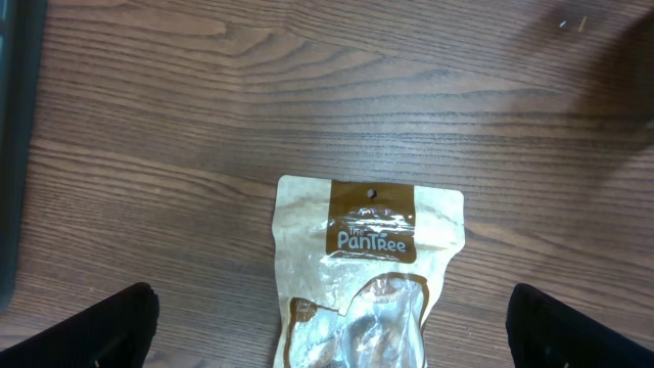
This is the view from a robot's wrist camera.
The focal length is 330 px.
What is the fingertip distance to the tan snack pouch at pixel (x=371, y=235) in cm?
~16.8 cm
